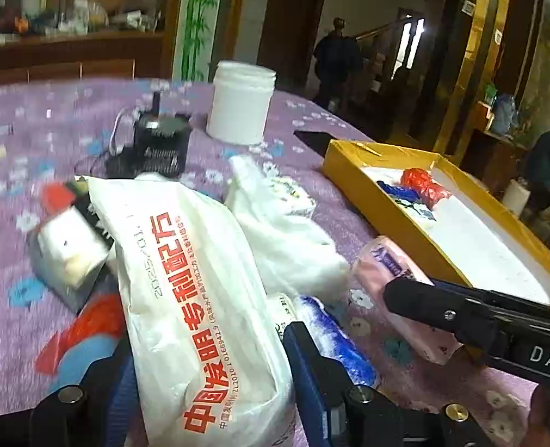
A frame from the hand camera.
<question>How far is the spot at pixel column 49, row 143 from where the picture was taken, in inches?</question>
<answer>Looks like 13.5 in.</answer>
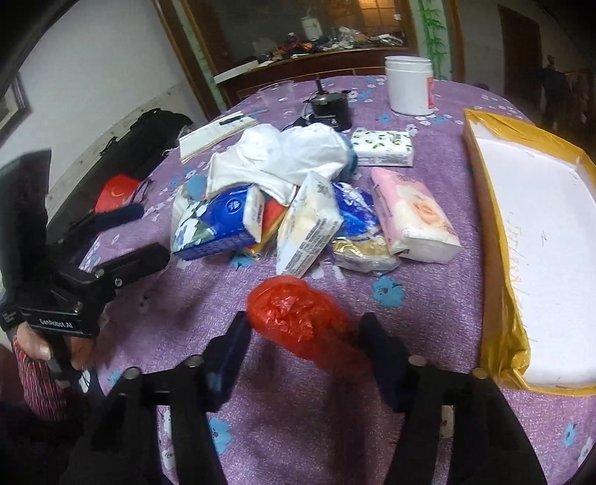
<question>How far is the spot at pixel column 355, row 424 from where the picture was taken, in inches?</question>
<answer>Looks like 3.9 in.</answer>
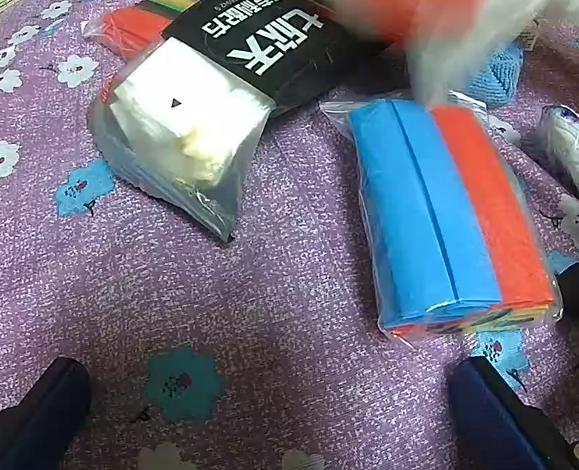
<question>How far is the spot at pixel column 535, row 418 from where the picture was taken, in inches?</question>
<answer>Looks like 3.0 in.</answer>
